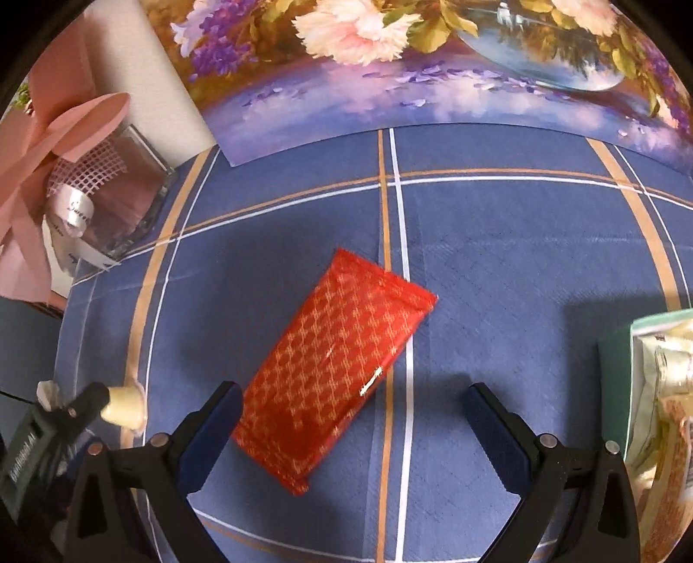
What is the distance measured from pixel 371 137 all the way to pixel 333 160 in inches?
1.54

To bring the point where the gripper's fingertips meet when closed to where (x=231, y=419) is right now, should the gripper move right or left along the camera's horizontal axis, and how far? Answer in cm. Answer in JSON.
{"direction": "left", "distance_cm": 4.9}

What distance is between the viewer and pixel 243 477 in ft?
0.397

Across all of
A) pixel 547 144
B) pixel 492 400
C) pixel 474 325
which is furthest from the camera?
pixel 547 144

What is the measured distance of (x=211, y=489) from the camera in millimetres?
122

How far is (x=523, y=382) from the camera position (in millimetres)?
103

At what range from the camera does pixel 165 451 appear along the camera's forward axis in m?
0.055

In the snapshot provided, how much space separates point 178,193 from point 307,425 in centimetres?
30.0

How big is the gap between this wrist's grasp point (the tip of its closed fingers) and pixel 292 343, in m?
0.035

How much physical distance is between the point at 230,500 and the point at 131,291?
23.1 cm

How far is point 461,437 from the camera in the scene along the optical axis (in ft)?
0.338

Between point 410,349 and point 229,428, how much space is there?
0.291 feet

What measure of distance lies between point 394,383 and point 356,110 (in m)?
0.202

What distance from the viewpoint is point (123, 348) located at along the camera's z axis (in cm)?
18.8

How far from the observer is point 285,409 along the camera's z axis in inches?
4.74

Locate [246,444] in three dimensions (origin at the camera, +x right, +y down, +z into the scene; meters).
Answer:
(-0.055, 0.074, 0.118)

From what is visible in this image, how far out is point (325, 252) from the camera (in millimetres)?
156

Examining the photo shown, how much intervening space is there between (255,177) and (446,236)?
0.566 feet

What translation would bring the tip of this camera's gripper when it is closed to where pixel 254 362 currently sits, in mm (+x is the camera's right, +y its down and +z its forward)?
(-56, -3, 14)

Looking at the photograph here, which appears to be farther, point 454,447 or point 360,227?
point 360,227

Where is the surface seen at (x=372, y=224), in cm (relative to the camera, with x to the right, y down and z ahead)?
(1.3, -4.8, 15.4)

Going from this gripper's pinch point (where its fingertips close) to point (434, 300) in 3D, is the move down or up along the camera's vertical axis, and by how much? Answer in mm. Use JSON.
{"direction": "up", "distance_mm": 39}

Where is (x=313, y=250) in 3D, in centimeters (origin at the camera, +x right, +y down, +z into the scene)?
(-2.3, -3.3, 15.9)

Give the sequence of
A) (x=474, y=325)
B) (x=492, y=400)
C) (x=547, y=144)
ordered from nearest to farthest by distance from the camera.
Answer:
(x=492, y=400) → (x=474, y=325) → (x=547, y=144)

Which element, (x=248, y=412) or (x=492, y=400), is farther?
(x=248, y=412)

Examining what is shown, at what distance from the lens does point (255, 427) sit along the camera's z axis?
120 millimetres

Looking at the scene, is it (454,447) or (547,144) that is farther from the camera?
(547,144)
